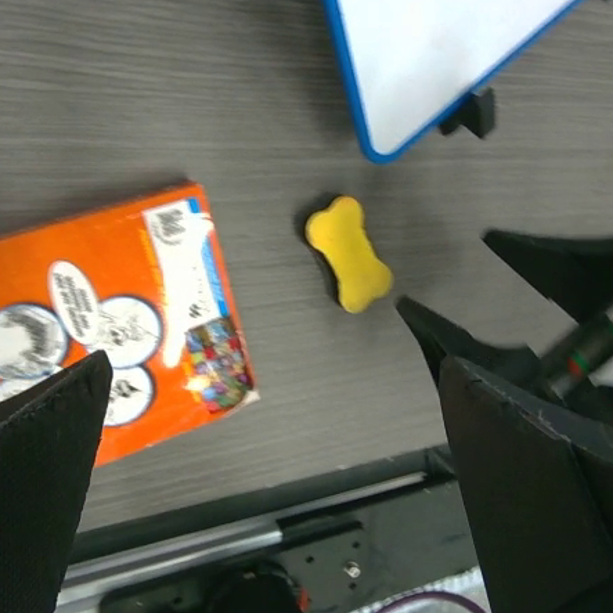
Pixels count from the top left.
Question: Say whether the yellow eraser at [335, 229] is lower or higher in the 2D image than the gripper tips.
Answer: higher

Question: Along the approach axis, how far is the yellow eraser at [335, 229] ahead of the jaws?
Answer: about 15.7cm

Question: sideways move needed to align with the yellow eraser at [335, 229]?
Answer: 3.1cm to the right

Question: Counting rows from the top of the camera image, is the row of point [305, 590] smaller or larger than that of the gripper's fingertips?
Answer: larger

